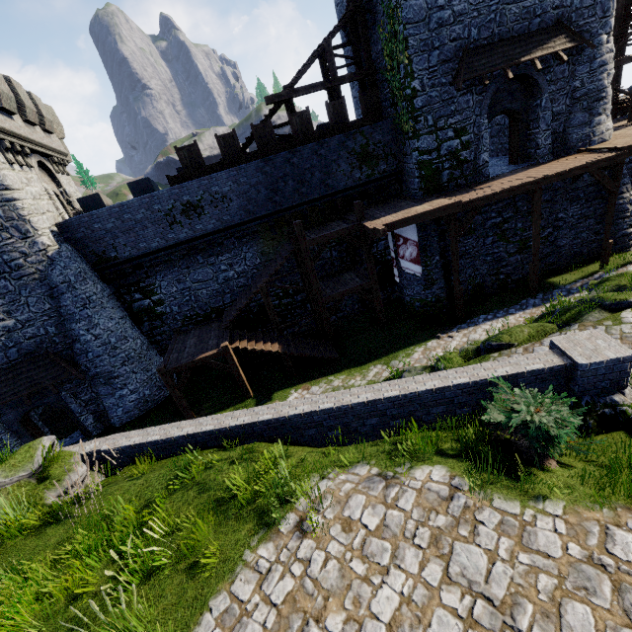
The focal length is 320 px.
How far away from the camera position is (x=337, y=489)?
545cm

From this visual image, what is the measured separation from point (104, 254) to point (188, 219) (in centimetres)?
458

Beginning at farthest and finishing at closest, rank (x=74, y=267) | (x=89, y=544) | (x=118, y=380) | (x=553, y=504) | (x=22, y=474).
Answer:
(x=118, y=380), (x=74, y=267), (x=22, y=474), (x=89, y=544), (x=553, y=504)

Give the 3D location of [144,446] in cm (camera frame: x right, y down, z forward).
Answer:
(-435, 332, 802)

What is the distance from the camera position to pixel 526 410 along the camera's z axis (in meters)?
5.01

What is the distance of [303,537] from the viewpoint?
483 centimetres

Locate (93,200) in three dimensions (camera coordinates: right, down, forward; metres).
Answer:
(-13.19, -6.81, 18.72)

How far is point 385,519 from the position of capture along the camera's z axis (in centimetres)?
474

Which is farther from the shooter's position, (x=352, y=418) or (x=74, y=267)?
(x=74, y=267)

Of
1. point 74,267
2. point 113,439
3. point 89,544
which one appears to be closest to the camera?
point 89,544

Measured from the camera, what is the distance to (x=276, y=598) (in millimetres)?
4242

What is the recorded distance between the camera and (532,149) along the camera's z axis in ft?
54.5

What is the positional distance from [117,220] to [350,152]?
12.4 meters

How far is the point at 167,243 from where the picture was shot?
16562 mm

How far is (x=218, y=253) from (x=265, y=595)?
1610 centimetres

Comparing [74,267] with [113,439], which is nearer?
[113,439]

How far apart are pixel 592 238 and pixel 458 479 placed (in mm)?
19313

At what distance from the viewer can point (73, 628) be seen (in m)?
4.59

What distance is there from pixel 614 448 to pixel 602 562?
126 inches

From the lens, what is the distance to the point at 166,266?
17.5 metres

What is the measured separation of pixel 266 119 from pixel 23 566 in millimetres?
18795

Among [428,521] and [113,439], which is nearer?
[428,521]

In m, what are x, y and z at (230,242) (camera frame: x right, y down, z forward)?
(-4.79, -4.13, 17.72)
